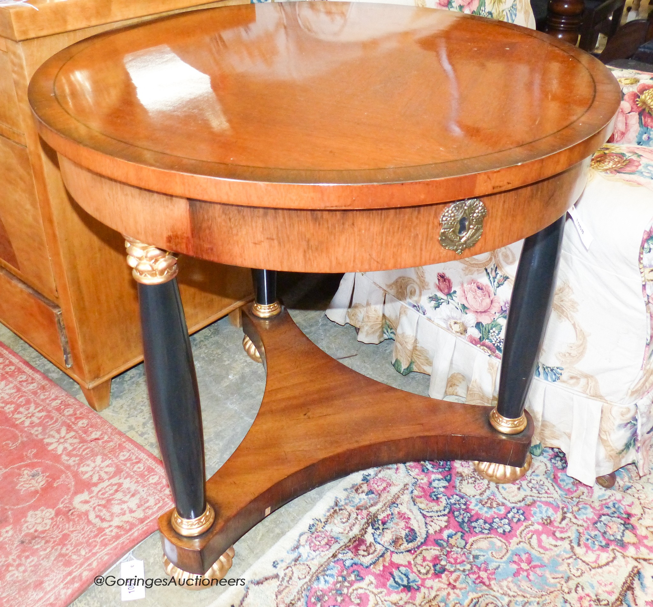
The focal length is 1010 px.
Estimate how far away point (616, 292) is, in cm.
166.6
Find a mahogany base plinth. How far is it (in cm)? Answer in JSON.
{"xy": [326, 437], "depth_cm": 178.5}
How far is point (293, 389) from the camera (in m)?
1.895
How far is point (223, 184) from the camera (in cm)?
118.7
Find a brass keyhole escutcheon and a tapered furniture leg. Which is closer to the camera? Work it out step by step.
Brass keyhole escutcheon: pixel (462, 224), depth ≈ 127.1 cm
Tapered furniture leg: pixel (172, 388), depth ≈ 143.0 cm
Depths: 127.1 < 143.0
Closer to the camera: brass keyhole escutcheon
